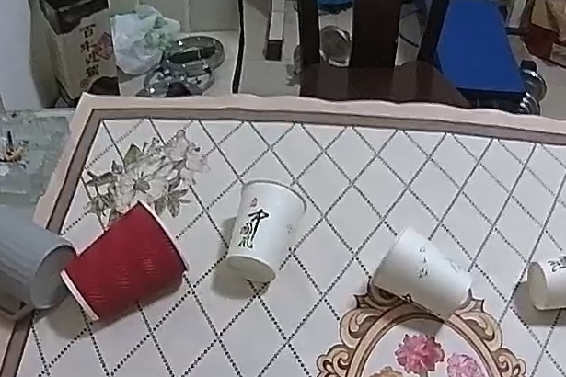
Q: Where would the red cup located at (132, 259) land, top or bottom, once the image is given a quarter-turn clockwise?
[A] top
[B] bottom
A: A
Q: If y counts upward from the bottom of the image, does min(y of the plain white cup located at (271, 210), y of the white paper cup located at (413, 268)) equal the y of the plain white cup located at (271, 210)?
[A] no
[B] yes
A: A
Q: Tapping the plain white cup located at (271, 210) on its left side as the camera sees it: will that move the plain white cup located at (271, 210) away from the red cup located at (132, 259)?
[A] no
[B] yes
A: B
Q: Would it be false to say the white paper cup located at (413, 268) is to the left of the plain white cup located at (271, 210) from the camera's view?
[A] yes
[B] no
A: A
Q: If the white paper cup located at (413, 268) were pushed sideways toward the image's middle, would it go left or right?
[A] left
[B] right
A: A
